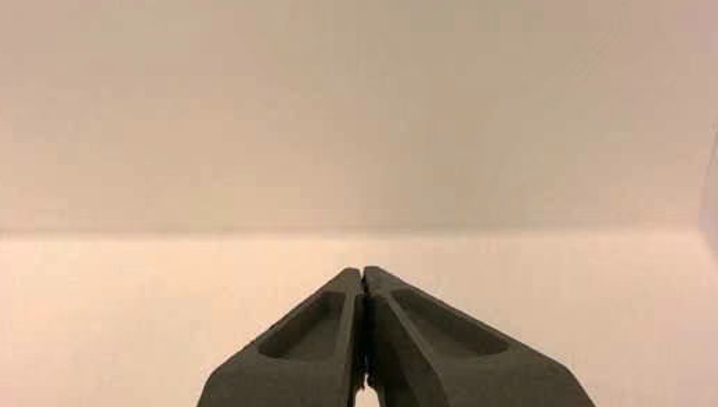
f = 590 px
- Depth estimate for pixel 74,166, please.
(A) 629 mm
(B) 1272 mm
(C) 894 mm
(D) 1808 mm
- A
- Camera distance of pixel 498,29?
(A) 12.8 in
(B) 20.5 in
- B
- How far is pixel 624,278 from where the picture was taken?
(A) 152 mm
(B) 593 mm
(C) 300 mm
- B
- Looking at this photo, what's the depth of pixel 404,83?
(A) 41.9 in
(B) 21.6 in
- B
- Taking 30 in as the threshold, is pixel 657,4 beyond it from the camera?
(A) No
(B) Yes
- A
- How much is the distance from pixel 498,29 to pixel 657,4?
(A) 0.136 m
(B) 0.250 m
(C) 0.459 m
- A
